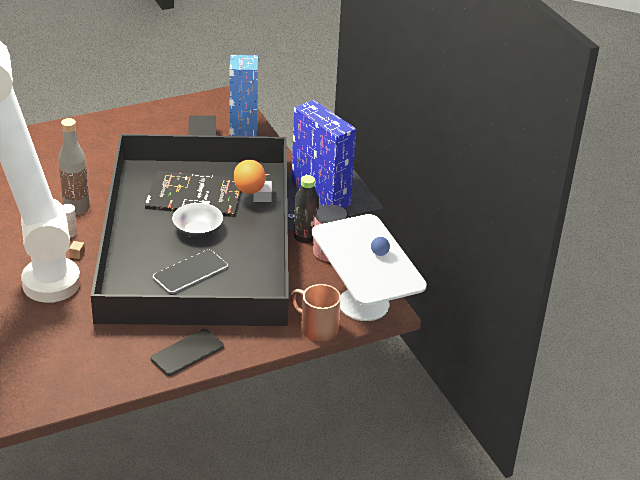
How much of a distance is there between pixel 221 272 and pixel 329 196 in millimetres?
338

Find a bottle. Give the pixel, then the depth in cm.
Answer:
(305, 210), 275.1 cm

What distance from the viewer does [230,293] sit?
2.653 meters

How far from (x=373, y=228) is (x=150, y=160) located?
67.8 centimetres

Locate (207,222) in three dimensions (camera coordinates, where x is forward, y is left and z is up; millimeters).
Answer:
(2840, 256, 40)

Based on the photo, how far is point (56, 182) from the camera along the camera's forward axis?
2951mm

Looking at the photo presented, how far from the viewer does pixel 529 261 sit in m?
2.744

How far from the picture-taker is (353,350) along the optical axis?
11.275 ft

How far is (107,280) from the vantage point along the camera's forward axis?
267.0 cm

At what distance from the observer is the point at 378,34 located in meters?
3.179

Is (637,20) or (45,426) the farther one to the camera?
(637,20)

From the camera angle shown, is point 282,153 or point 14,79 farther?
point 14,79

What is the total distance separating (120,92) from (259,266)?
191.1 centimetres

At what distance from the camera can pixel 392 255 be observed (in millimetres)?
2571

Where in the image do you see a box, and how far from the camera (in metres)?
(243,95), 3.022 metres

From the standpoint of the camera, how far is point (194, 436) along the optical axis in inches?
124.37

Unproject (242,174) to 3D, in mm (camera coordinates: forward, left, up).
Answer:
(2842, 177, 149)

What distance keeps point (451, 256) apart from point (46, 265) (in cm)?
102.7

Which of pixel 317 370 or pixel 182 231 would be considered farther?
pixel 317 370
